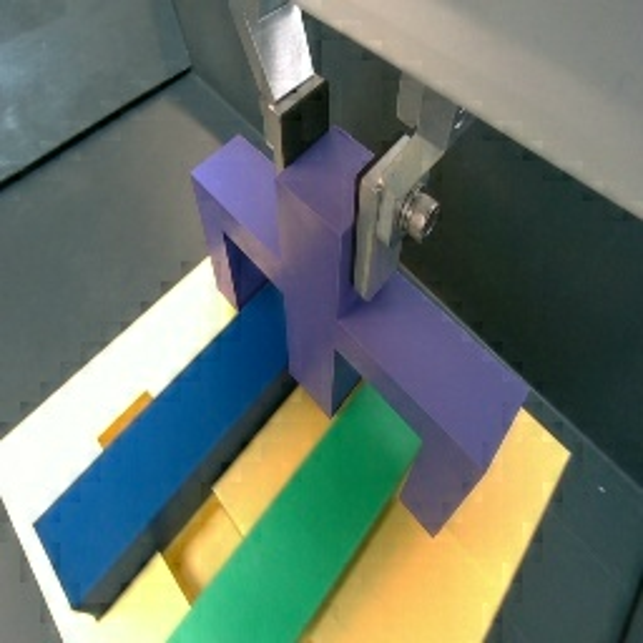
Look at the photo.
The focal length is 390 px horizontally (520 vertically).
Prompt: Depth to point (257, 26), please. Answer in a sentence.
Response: It's about 0.116 metres away.

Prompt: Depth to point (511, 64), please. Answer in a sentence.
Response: It's about 0.062 metres away.

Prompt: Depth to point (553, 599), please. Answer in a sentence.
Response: It's about 0.234 metres away.

